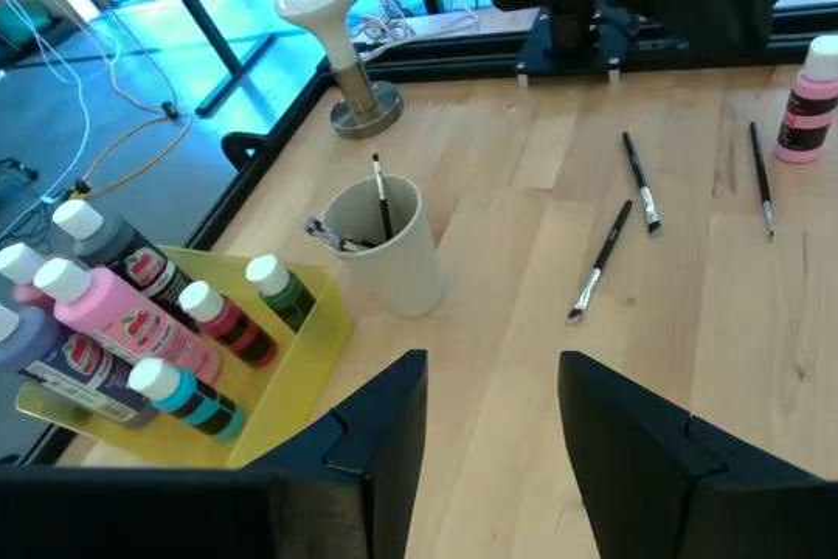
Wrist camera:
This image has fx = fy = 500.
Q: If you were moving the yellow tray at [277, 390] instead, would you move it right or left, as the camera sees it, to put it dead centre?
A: right
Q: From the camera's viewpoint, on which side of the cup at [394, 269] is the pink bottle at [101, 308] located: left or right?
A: left
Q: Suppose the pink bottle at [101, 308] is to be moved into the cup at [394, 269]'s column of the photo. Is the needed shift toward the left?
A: no
